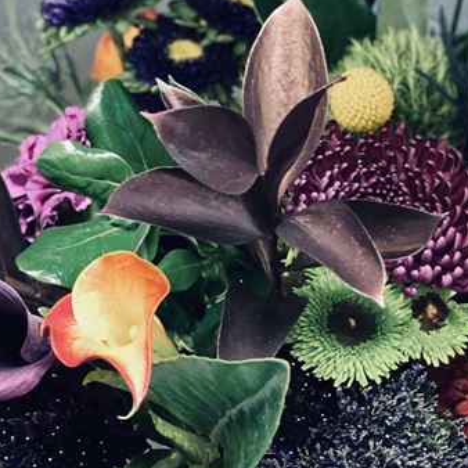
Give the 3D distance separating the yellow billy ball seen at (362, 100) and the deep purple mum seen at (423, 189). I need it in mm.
86 mm
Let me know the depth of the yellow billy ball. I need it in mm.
742 mm
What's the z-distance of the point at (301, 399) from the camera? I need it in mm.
661 mm
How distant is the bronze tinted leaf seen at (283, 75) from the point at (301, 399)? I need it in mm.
133 mm
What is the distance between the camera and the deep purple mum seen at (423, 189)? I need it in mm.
673 mm
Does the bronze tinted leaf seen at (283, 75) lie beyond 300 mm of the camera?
yep
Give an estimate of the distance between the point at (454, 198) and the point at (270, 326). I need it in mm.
97 mm
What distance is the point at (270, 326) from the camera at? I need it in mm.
634 mm
